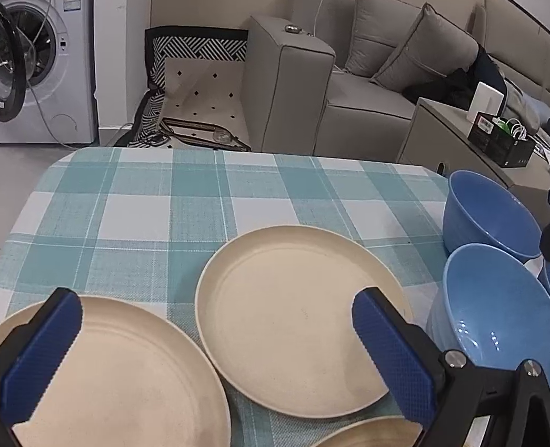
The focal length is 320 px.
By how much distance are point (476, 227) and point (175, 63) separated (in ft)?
5.331

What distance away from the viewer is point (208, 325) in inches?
9.70

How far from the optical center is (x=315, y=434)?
207 mm

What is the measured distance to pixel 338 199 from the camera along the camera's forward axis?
1.432 feet

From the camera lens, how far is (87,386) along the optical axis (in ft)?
0.605

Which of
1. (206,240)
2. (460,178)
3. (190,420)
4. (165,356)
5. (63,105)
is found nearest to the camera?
(190,420)

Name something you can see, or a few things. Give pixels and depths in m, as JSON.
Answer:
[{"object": "washing machine", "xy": [36, 46], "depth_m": 0.806}, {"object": "table", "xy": [168, 204], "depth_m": 0.358}, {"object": "grey sofa", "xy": [368, 67], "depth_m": 1.357}]

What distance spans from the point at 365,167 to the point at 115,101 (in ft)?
3.388

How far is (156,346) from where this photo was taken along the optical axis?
221mm

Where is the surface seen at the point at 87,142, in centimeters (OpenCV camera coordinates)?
(-76.7, -32.7, 113.8)

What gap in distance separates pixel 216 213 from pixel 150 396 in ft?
0.718

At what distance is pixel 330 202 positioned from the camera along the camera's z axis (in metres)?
0.426

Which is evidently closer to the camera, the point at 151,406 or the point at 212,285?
the point at 151,406

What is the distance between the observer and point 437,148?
78.3 centimetres

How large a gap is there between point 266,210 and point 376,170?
0.765 ft

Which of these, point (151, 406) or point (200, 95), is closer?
point (151, 406)

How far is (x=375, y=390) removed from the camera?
23.8 centimetres

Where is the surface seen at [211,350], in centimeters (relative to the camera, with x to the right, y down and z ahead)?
(-4.5, 9.7, 22.8)
